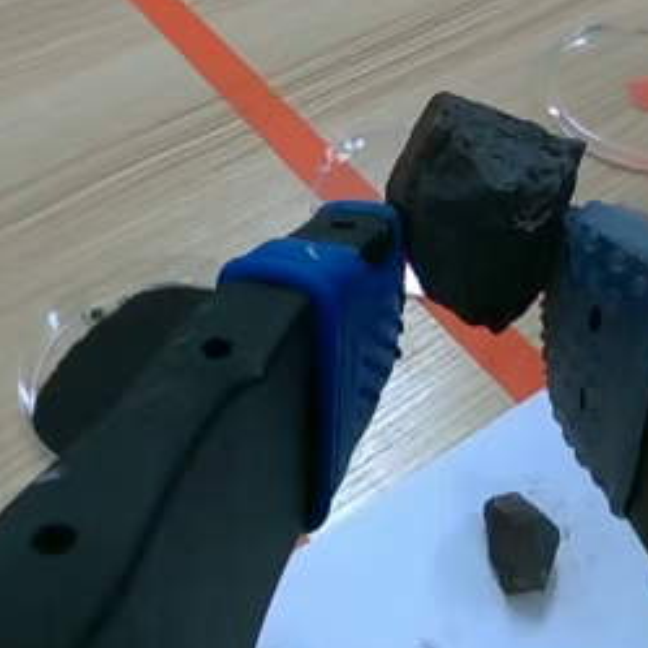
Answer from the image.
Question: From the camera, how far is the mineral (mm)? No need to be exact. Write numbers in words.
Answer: one hundred forty millimetres

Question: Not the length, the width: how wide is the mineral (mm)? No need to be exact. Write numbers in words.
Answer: twenty-eight millimetres

